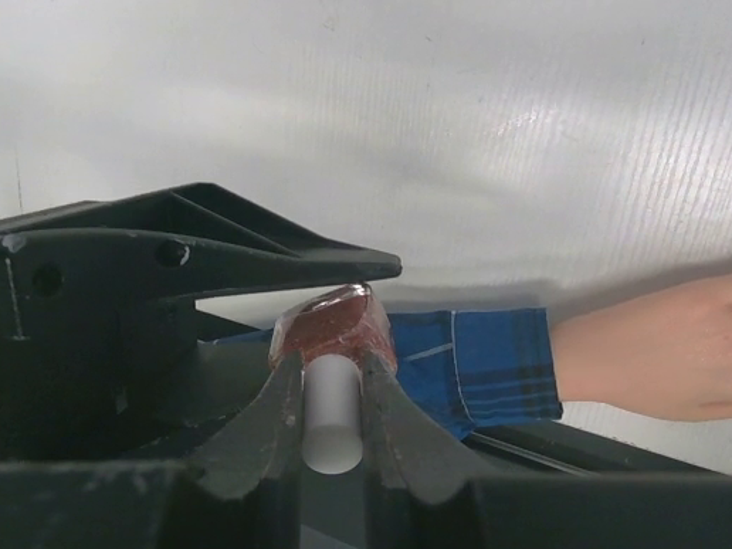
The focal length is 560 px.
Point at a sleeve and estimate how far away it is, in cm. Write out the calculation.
Location: (475, 368)
Opposite edges: (470, 312), (483, 426)
Size in pixels = √((483 - 470)² + (426 - 312)²) = 115 px
Physical size ≈ 7.1 cm
Depth = focal length · physical size / size in pixels = 560 · 7.1 / 115 = 34.6 cm
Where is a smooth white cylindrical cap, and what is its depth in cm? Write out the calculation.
Location: (331, 446)
Opposite edges: (332, 355), (332, 474)
Size in pixels = 474 - 355 = 119 px
Physical size ≈ 2.8 cm
Depth = focal length · physical size / size in pixels = 560 · 2.8 / 119 = 13.2 cm
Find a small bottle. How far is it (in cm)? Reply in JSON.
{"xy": [341, 325], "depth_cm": 16.7}
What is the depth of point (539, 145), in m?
0.326
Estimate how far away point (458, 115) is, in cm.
34.0
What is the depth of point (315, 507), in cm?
47.0
